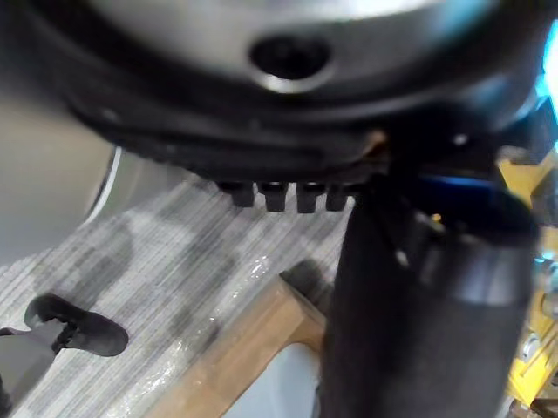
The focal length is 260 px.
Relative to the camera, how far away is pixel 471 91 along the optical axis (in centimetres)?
4.6

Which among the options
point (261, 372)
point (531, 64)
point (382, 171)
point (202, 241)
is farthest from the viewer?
point (202, 241)

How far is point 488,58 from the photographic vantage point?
0.141 ft

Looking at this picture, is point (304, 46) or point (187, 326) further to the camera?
point (187, 326)

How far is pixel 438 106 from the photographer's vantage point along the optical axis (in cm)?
4.9

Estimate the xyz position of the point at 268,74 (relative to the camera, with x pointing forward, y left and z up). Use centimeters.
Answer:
(4.8, 0.4, 2.7)

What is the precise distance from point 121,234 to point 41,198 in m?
0.529

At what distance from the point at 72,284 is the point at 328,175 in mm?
691

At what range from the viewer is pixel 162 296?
24.65 inches

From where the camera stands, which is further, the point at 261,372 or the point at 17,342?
the point at 261,372

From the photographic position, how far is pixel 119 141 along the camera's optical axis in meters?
0.061

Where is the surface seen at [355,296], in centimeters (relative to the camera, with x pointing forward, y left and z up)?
(6.0, -1.5, -1.7)

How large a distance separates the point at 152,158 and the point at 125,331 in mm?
705

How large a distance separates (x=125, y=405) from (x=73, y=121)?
841mm

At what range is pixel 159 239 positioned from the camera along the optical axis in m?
0.589

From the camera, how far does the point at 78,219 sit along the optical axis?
12.7cm

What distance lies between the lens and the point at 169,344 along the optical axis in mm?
665

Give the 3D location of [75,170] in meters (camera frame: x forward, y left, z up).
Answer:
(0.107, 0.089, 0.022)

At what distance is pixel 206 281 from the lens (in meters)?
0.657

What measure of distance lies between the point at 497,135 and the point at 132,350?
79.4 centimetres

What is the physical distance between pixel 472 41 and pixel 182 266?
0.665 meters

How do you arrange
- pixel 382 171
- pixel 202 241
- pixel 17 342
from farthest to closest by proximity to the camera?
pixel 202 241, pixel 17 342, pixel 382 171
